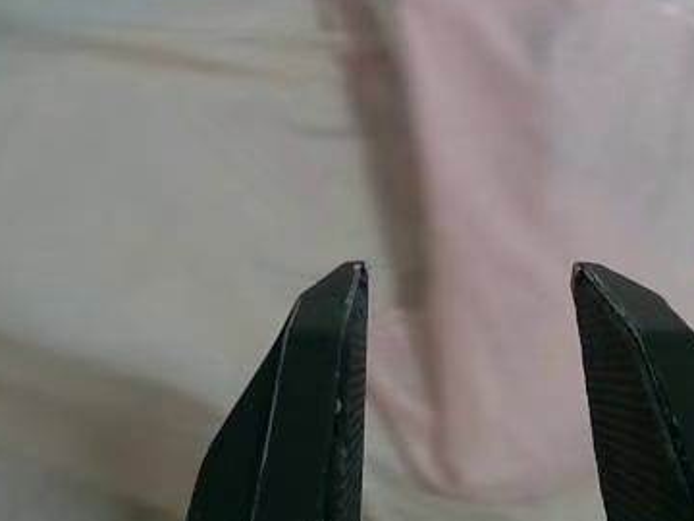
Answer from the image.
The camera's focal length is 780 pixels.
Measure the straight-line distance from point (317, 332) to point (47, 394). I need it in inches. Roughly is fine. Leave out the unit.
16
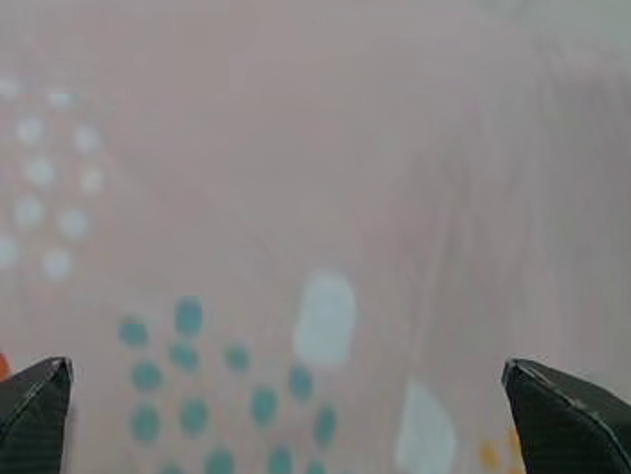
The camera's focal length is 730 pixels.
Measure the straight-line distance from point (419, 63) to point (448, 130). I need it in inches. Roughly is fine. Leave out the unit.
1
